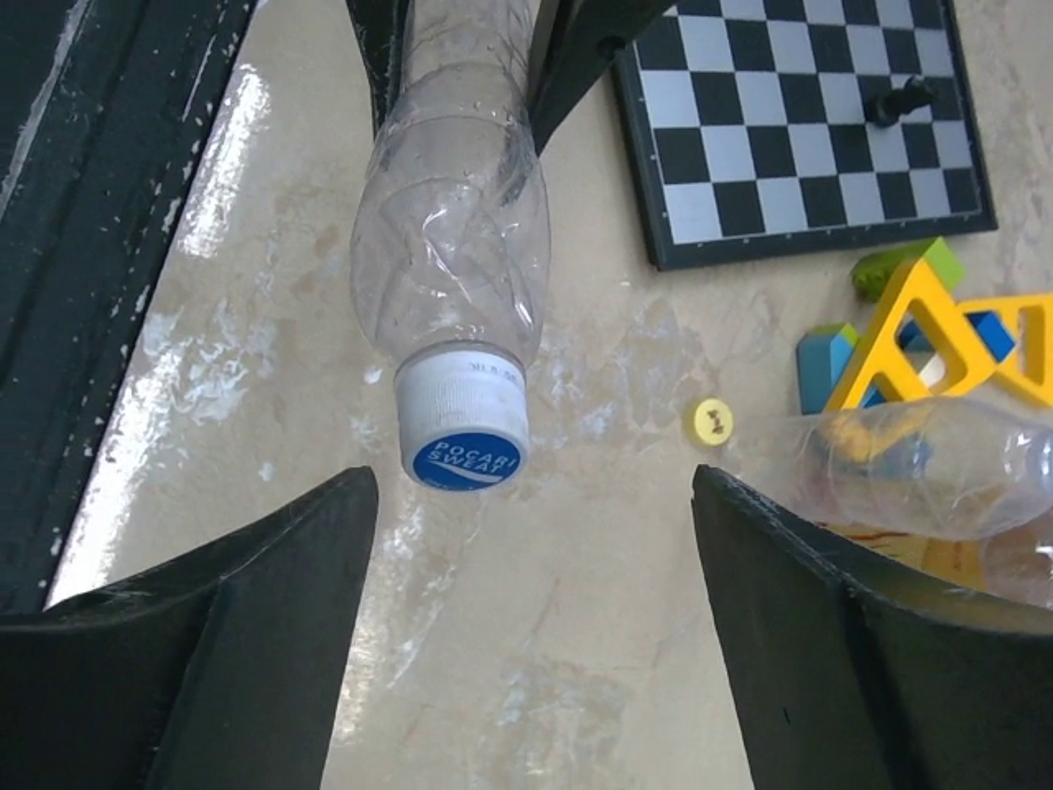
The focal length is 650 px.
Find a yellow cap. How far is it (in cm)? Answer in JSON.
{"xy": [711, 423], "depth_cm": 39.8}
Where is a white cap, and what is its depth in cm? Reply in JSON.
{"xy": [463, 399], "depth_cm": 14.1}
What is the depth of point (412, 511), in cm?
33.9
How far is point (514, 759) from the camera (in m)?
0.35
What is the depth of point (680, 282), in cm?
41.1
